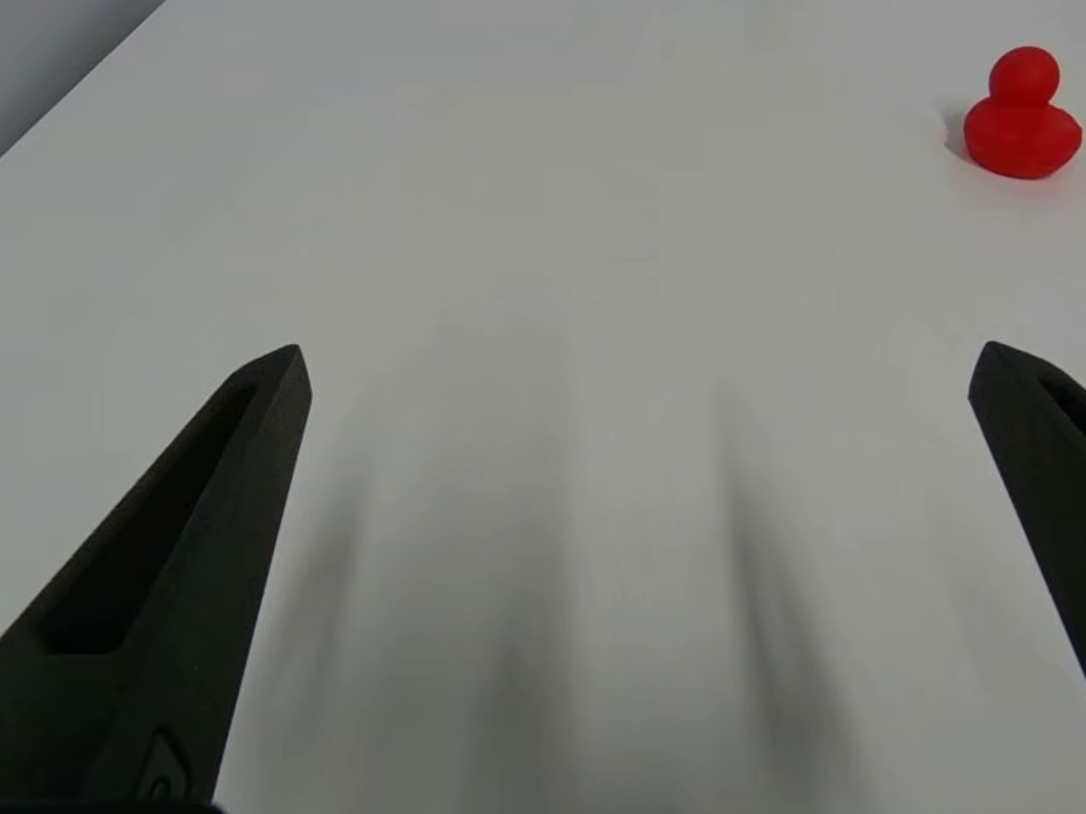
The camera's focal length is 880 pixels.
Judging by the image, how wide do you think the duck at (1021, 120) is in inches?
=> 1.7
